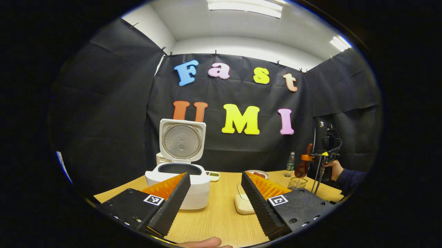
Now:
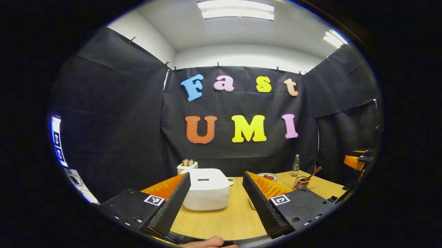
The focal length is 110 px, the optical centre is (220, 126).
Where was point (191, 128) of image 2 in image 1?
[178, 114]
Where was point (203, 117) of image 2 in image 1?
[192, 103]
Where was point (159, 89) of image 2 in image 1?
[151, 72]
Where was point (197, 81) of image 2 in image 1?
[191, 66]
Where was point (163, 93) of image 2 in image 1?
[155, 76]
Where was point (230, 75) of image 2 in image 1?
[227, 63]
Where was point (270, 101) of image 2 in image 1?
[266, 93]
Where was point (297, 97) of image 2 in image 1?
[295, 93]
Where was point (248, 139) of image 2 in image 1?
[239, 130]
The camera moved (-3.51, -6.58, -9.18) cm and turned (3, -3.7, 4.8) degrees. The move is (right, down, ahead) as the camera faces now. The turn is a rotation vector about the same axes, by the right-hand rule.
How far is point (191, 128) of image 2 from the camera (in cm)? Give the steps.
In image 1: (178, 114)
Lens distortion: small
With the camera's turn undone = (178, 114) rotated by (-3, 3.7, -4.8) degrees = (185, 123)
Disparity in x = 185 - 191 = -6 px, too small to triangulate
Depth ~ 107.0 cm
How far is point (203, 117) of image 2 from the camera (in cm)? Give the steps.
In image 1: (192, 103)
Lens distortion: small
With the camera's turn undone = (192, 103) rotated by (-3, 3.7, -4.8) degrees = (198, 111)
Disparity in y = 111 - 117 = -6 px, too small to triangulate
Depth ~ 109.9 cm
